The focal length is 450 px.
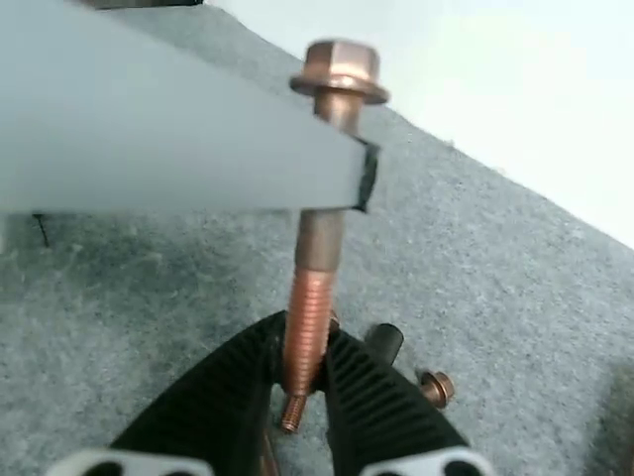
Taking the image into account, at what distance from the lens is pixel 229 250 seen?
307 mm

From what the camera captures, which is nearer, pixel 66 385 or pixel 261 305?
pixel 66 385

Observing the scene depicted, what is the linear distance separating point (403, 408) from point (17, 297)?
0.244 m

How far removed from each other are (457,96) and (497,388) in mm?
324

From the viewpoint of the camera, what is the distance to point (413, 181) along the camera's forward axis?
1.408ft

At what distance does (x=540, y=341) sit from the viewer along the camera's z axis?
0.301m

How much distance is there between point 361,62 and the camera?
0.298 feet

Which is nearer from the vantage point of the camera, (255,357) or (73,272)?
(255,357)

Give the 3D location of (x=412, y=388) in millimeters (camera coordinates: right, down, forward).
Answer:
(18, 32, 96)

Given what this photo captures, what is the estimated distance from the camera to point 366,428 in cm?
8.6

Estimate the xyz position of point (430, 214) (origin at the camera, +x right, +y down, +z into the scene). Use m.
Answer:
(0.089, -0.021, 0.392)

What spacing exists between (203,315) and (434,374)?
0.445 ft

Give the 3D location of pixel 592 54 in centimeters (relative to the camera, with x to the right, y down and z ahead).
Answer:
(22.6, -15.8, 38.3)

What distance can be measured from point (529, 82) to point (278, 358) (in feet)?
1.362

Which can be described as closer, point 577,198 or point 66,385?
point 66,385

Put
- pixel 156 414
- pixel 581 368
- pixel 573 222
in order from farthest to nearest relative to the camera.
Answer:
pixel 573 222
pixel 581 368
pixel 156 414

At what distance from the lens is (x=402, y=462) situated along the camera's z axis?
7.6 centimetres

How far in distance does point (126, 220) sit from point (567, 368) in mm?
309

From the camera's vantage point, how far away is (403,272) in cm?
32.7

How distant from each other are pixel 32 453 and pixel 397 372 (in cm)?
17.9

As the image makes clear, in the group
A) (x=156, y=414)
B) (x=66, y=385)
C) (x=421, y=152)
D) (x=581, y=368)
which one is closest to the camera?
(x=156, y=414)

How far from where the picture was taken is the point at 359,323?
281 millimetres

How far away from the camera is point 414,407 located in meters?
0.091
